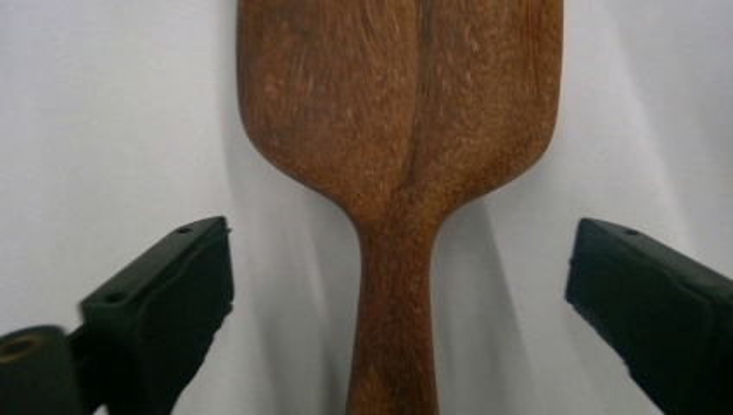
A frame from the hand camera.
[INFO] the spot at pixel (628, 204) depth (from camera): 123 mm.
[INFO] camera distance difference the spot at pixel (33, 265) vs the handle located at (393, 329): 32 mm.
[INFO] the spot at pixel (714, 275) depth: 62 mm.
